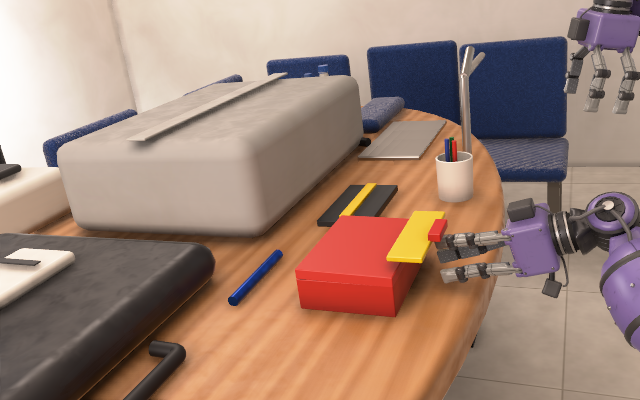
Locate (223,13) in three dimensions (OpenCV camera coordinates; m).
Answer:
(-0.647, -1.251, 4.084)

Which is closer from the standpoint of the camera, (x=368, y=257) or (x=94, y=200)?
(x=368, y=257)

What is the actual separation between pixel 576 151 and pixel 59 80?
3.256 m

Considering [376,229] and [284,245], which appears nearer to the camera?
[376,229]

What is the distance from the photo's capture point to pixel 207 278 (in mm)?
1087

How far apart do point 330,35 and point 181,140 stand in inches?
109.47

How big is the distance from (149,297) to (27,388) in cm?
23.6

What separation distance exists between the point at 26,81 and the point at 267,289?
128.73 inches

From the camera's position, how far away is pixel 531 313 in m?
2.238

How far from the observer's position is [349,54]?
3.865 m

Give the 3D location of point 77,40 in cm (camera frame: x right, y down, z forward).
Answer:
(-162.9, -107.1, 408.9)

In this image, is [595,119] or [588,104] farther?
[595,119]

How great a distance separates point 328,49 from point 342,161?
234.3 centimetres

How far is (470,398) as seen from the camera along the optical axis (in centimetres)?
185.5

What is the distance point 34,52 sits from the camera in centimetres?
376.9

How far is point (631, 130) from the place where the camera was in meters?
3.421

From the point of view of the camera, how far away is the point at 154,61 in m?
4.429

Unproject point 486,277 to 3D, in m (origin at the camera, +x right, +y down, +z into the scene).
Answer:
(0.257, 0.120, 0.940)

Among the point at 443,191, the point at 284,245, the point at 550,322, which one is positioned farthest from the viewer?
the point at 550,322

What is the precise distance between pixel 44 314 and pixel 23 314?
1.46 inches

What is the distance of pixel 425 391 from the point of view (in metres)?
0.776

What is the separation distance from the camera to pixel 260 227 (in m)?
1.256

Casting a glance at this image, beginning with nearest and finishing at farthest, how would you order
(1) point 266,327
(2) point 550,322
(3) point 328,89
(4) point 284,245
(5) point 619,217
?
(5) point 619,217 < (1) point 266,327 < (4) point 284,245 < (3) point 328,89 < (2) point 550,322
